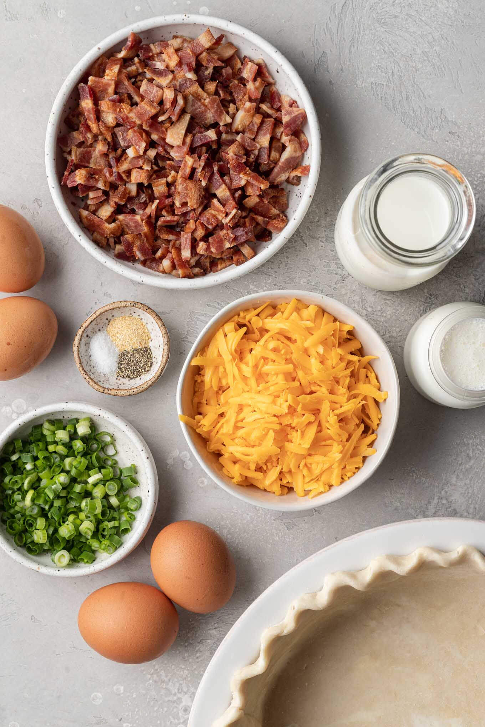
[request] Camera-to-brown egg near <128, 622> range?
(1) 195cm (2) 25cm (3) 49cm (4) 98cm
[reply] 3
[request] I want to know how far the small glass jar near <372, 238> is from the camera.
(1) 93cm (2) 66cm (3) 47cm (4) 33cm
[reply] 3
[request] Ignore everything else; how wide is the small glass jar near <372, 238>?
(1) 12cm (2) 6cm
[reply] 2
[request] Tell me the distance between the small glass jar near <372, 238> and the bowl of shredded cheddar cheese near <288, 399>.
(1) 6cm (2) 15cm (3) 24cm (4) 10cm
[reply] 4
